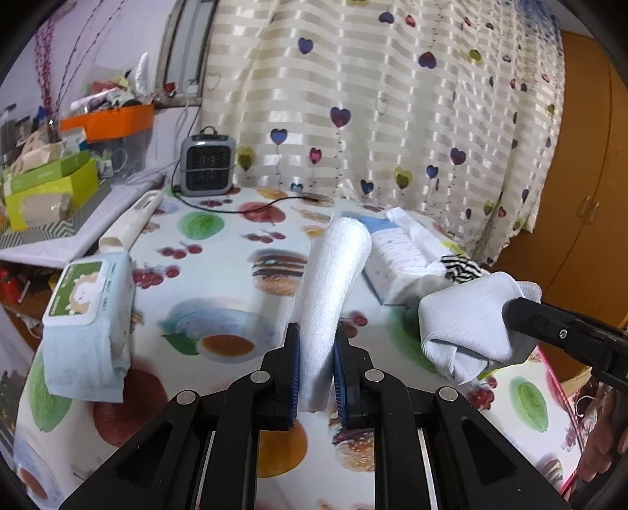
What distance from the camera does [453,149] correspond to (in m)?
0.69

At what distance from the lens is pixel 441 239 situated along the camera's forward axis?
0.53 meters

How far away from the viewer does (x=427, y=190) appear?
2.379 feet

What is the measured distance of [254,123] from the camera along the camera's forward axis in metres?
0.54

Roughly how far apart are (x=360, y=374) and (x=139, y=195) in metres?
0.62

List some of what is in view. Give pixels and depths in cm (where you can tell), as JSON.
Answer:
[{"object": "rolled white towel", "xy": [334, 283], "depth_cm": 11.3}, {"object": "cluttered side shelf", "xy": [47, 196]}, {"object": "small grey heater", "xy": [208, 165], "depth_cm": 43.1}]

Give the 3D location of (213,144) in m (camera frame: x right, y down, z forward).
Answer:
(-0.199, -0.243, 0.409)

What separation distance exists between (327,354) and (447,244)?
1.509 feet

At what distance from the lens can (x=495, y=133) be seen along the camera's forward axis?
2.026ft

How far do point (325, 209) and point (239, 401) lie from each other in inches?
19.44

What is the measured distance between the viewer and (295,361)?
0.09 meters

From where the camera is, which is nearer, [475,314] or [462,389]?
[475,314]

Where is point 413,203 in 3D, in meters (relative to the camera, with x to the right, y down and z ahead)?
(0.348, -0.218, 0.770)

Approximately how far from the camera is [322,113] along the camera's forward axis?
22.97 inches

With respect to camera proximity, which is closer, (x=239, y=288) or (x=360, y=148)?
(x=239, y=288)

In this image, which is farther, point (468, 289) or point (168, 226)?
point (168, 226)

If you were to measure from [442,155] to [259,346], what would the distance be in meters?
0.81

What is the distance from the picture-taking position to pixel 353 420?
0.07 meters
